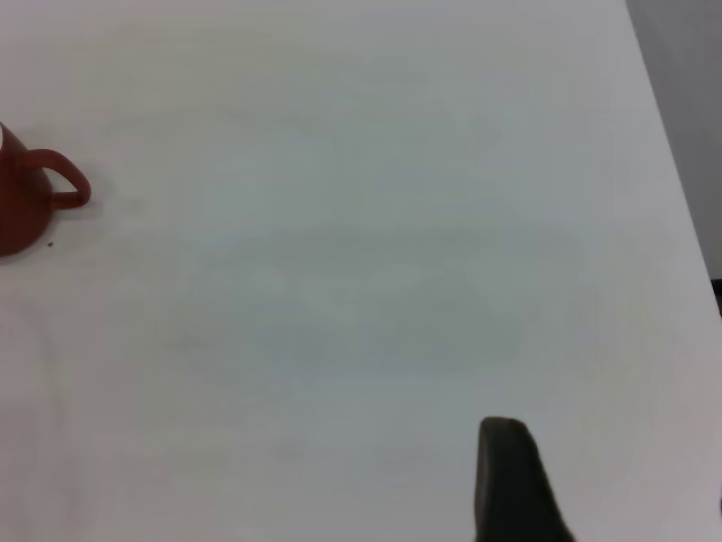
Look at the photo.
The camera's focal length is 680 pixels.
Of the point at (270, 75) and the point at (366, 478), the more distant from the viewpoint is the point at (270, 75).
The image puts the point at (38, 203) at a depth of 54.0 cm.
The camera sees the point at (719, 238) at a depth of 100.7 cm.
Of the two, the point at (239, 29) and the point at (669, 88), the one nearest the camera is the point at (239, 29).
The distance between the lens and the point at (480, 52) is 67.4 cm.
